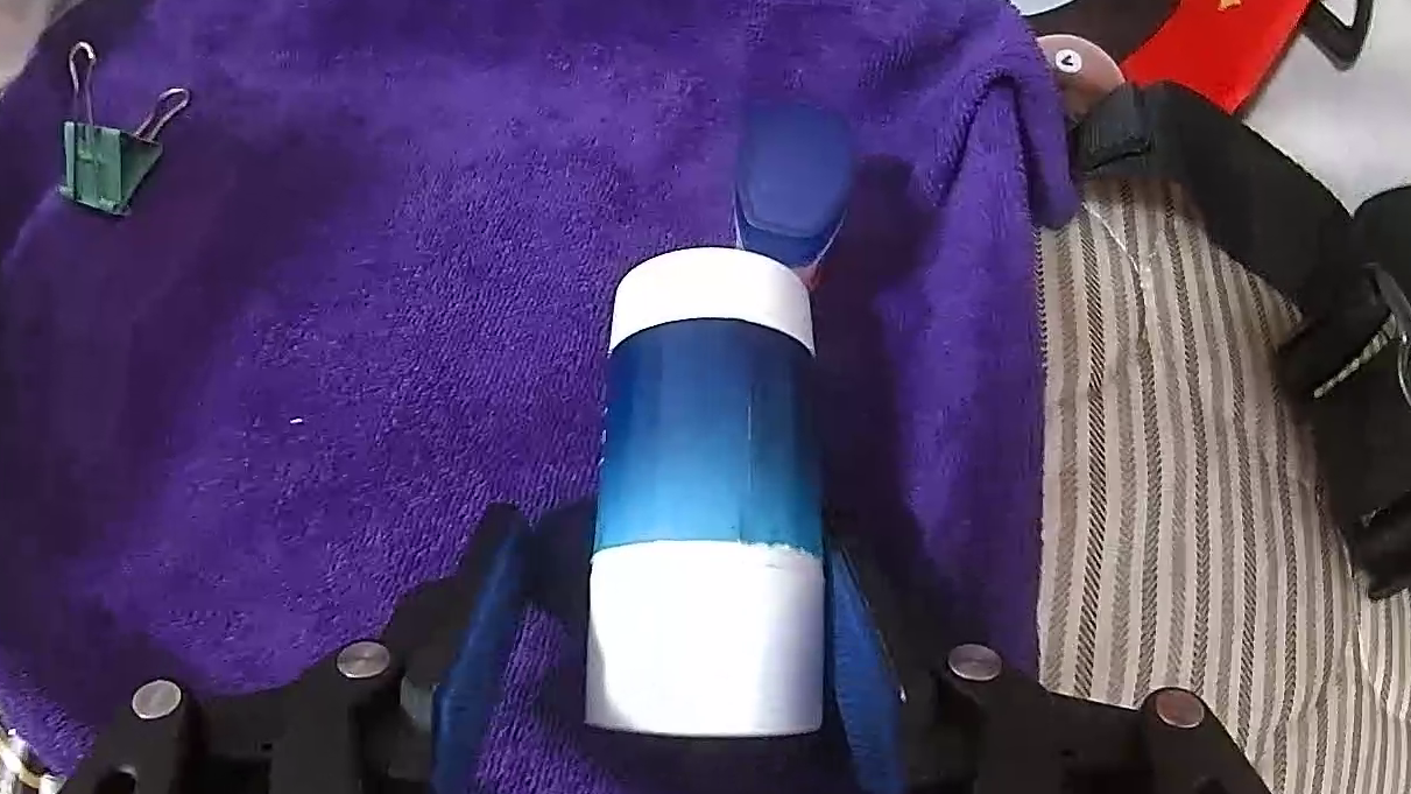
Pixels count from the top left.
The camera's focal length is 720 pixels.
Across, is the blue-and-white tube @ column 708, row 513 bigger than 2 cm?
Yes
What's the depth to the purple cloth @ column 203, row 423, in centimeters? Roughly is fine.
Looks like 14 cm.
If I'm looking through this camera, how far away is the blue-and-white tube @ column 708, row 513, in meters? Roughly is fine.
Somewhere near 0.10 m.
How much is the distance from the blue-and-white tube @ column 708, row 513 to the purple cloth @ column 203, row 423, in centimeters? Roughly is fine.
The distance is about 12 cm.
